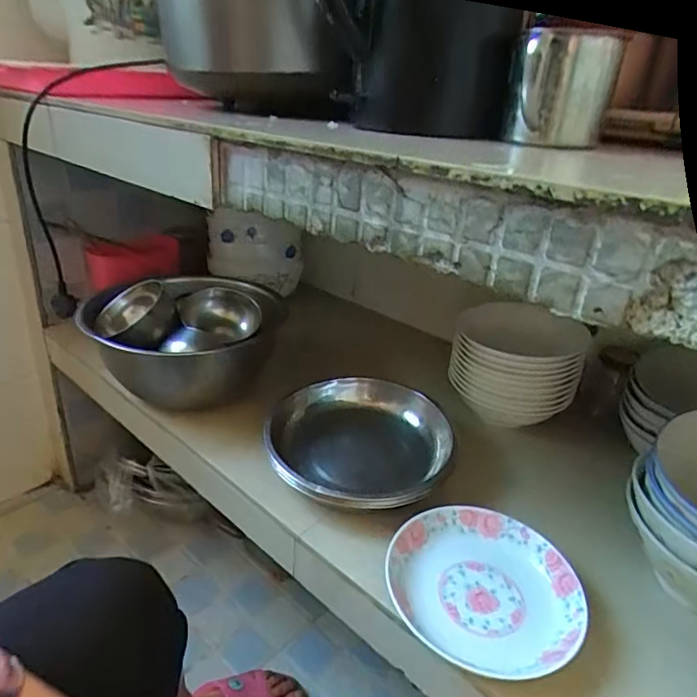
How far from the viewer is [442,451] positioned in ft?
2.113

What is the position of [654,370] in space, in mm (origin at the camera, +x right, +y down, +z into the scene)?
(437, 31, 731)

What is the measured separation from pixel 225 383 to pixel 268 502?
0.209 metres

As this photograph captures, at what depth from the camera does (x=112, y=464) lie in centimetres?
93.9

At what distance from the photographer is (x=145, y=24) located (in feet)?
2.275

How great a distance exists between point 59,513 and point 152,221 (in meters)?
0.621

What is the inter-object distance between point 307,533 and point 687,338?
40.9 cm

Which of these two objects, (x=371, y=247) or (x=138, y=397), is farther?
(x=138, y=397)

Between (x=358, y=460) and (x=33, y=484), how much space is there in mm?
806

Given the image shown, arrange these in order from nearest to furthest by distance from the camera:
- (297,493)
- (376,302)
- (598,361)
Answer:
(297,493) < (598,361) < (376,302)

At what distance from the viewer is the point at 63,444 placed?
104.6 centimetres

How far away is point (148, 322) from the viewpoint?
679 millimetres

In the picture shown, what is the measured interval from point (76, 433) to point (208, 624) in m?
0.461

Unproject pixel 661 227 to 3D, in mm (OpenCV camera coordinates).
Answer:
(155, -60, 253)

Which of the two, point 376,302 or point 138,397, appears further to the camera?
point 376,302

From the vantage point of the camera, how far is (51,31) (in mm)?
690

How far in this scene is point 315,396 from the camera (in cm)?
69.5

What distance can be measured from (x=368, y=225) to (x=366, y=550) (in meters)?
0.336

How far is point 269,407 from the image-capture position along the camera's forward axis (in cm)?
74.5

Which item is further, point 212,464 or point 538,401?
point 538,401

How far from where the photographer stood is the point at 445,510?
1.764 ft

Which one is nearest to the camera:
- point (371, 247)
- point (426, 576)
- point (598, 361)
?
point (371, 247)

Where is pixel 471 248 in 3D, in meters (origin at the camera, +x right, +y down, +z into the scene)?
(0.078, -0.063, 0.323)
